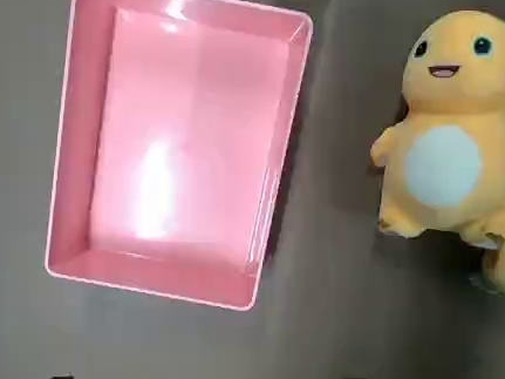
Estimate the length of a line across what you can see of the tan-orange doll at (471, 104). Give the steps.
Real size ≈ 21.8 cm
Edges: (429, 228), (500, 20)
Size in pixels = √((500 − 429)² + (228 − 20)²) = 220 px
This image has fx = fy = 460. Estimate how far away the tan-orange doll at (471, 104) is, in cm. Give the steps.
Depth = focal length × real size / size in pixels = 460 × 21.8 / 220 = 45.6 cm
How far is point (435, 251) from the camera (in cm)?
60.8
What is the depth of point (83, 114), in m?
0.522
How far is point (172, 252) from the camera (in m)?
0.608
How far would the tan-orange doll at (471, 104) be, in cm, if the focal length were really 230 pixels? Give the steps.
Depth = focal length × real size / size in pixels = 230 × 21.8 / 220 = 22.8 cm
